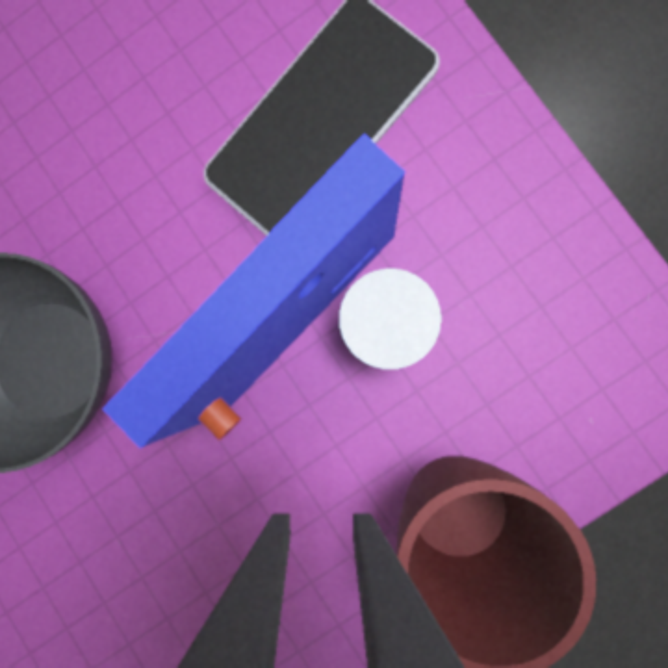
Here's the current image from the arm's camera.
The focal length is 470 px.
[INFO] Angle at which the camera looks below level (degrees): 84°
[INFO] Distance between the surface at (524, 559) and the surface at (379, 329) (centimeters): 14.8 centimetres
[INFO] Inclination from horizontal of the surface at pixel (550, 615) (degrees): 87°
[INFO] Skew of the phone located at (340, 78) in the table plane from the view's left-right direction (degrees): 49°
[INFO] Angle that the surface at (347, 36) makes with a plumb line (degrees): 90°
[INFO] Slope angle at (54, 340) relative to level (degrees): 0°
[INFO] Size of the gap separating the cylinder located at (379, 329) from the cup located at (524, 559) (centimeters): 5.6 centimetres
